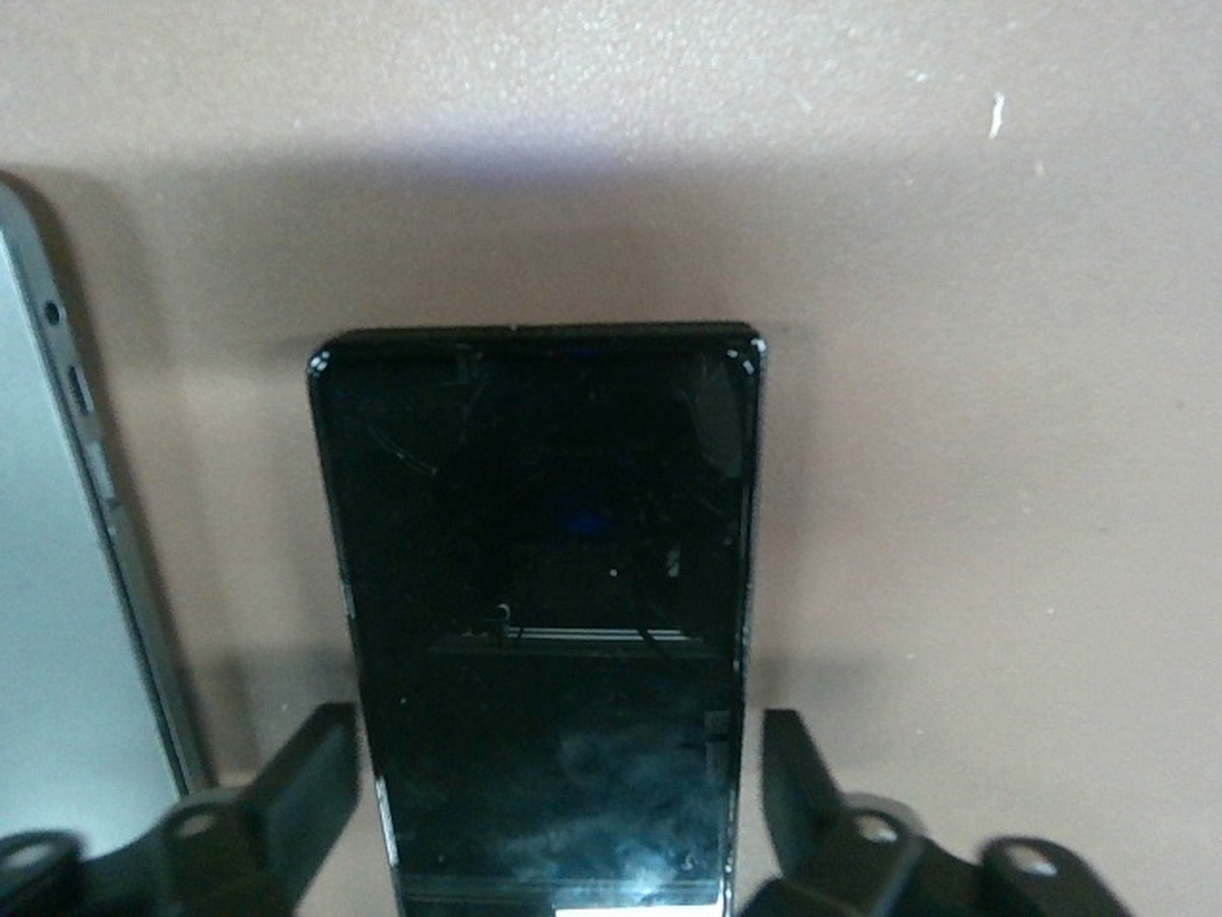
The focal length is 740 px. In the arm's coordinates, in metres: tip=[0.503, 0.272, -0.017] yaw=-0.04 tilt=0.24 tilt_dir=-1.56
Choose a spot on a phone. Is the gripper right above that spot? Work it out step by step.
Phone: pixel (541, 488)
Spot straight below the gripper: (567, 730)
Offset right in the picture ~ -0.001 m
Offset up in the picture ~ 0.069 m
Picture right, in the arm's axes = (cos(yaw), sin(yaw)) = (cos(-0.04), sin(-0.04)) = (0.999, -0.040)
Picture up, in the arm's axes = (-sin(yaw), cos(yaw)) = (0.040, 0.999)
Move = offset right * picture right + offset up * picture up = -0.001 * (0.999, -0.040) + 0.069 * (0.040, 0.999) = (0.002, 0.069) m
Goal = tip + move = (0.503, 0.272) + (0.002, 0.069) = (0.505, 0.341) m
Distance to move = sqrt(0.002**2 + 0.069**2) = 0.069 m
Lined up (within 0.02 m)? 0.069 >= 0.02, so no
